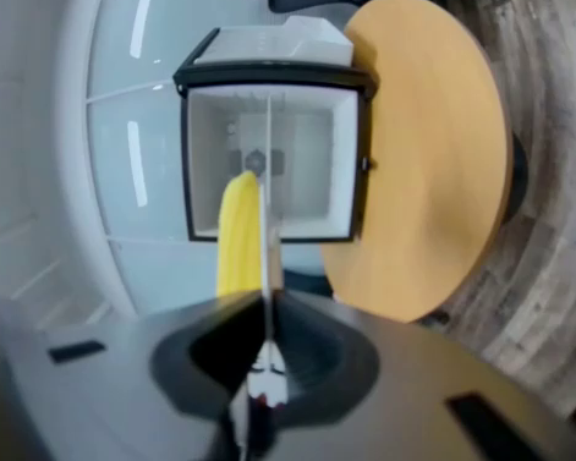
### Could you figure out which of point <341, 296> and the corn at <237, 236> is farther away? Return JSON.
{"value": "point <341, 296>"}

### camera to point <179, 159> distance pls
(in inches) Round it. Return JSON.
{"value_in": 36}

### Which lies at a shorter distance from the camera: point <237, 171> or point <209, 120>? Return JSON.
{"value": "point <209, 120>"}

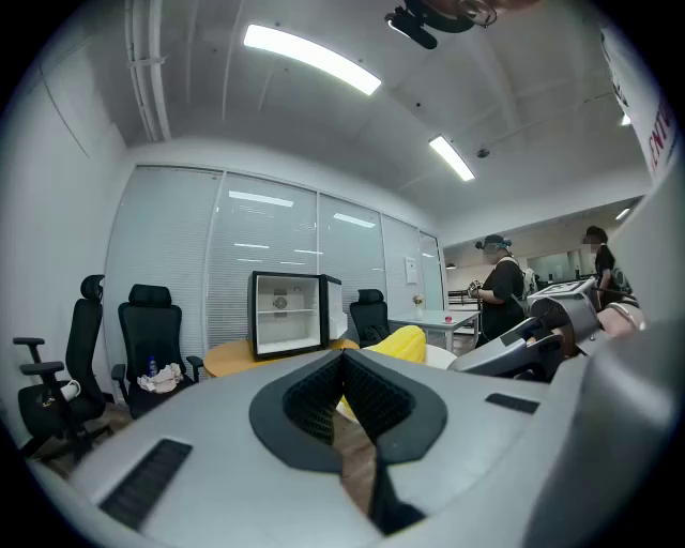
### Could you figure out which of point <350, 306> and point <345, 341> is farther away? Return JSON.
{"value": "point <350, 306>"}

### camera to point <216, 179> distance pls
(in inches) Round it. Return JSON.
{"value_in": 48}

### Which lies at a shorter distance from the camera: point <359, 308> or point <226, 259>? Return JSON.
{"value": "point <226, 259>"}

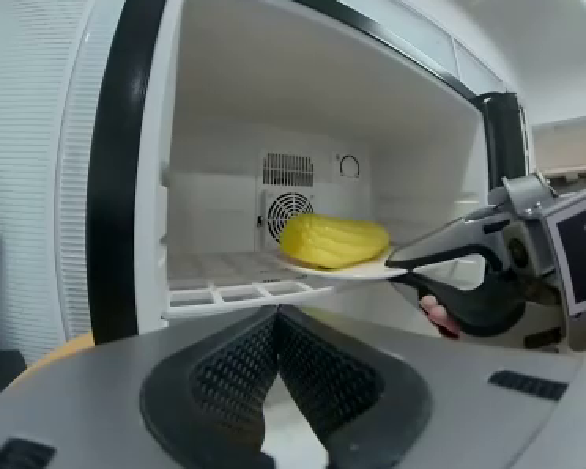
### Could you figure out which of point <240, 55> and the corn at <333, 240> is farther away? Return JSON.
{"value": "corn at <333, 240>"}

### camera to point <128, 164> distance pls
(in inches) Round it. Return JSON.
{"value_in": 3}

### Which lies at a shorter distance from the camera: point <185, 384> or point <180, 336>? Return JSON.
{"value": "point <185, 384>"}

